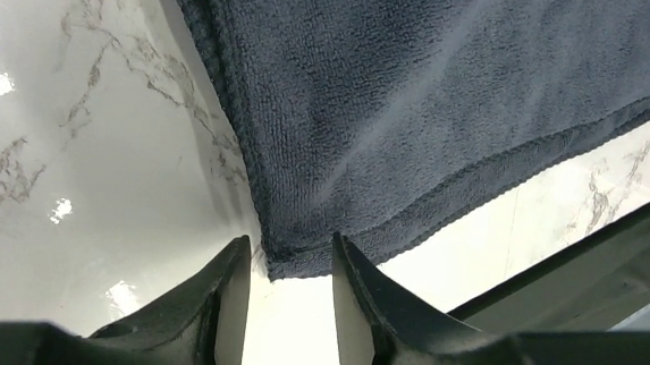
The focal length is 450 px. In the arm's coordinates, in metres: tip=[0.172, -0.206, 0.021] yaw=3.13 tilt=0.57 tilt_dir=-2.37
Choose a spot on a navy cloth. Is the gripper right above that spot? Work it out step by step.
Navy cloth: pixel (404, 66)
Spot straight below the gripper: (283, 241)
Gap right in the picture: about 0.038 m
Gap up in the picture: about 0.056 m
Picture right, in the arm's axes = (cos(yaw), sin(yaw)) = (cos(3.13), sin(3.13)) = (-1.000, 0.012)
Picture up, in the arm's axes = (-sin(yaw), cos(yaw)) = (-0.012, -1.000)
Move = gap right * picture right + gap up * picture up = 0.038 * (-1.000, 0.012) + 0.056 * (-0.012, -1.000) = (-0.039, -0.056) m
Goal = tip + move = (0.172, -0.206) + (-0.039, -0.056) = (0.133, -0.262) m
Distance to move = sqrt((-0.039)^2 + (-0.056)^2) = 0.068 m
Lined up (within 0.02 m)? 0.068 >= 0.02, so no
